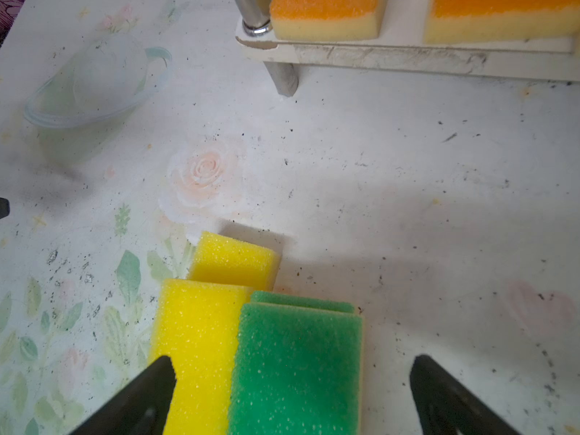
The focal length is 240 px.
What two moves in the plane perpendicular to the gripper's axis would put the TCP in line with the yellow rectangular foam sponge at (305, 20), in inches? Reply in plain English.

In gripper coordinates, pointing the fingers straight at the yellow rectangular foam sponge at (305, 20) calls for a shift of 0.2 in to the right and 5.0 in up.

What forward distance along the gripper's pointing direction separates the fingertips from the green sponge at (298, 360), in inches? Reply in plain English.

To be level with the green sponge at (298, 360), the gripper must still advance 0.9 in.

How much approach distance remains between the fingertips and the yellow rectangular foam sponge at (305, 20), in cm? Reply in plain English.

Ignoring sideways offset, the yellow rectangular foam sponge at (305, 20) is ahead of the fingertips along the gripper's axis by 12.5 cm.

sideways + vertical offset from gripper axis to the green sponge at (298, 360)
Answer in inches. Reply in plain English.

The in-plane displacement from the gripper axis to the green sponge at (298, 360) amounts to 0.1 in to the right and 1.1 in down.

